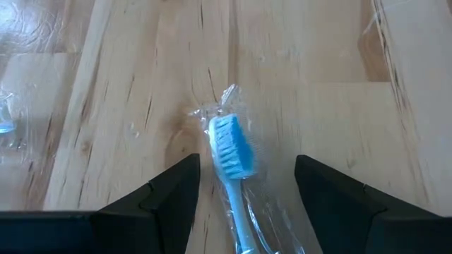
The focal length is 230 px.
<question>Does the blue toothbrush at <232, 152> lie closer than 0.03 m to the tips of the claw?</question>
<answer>yes</answer>
